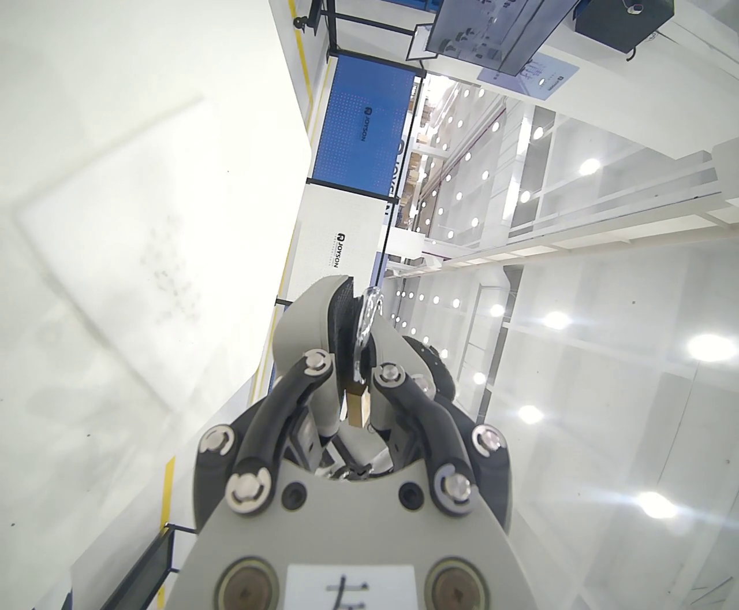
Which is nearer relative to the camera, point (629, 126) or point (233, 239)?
point (233, 239)

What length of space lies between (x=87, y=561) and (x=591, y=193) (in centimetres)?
808.3

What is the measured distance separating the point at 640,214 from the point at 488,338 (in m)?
4.856

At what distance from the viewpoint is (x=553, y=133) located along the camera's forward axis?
5.882m

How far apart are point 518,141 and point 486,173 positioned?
4.586 feet

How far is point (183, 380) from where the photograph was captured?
13.58 inches

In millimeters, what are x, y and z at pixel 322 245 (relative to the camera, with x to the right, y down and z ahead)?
(-439, -740, 3319)

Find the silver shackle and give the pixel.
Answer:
(366, 323)

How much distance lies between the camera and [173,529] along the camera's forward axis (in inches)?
78.54

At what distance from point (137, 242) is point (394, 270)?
11.129m

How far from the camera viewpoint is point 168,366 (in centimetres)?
30.3

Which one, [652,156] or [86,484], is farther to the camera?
[652,156]

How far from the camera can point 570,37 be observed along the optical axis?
7.376 feet

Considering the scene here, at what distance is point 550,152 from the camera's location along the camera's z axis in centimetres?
602.0

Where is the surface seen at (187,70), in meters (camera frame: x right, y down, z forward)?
(-0.140, -0.193, 0.210)

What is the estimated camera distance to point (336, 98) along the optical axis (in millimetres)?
3096

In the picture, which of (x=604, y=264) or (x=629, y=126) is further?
(x=604, y=264)

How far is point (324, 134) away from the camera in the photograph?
10.358ft
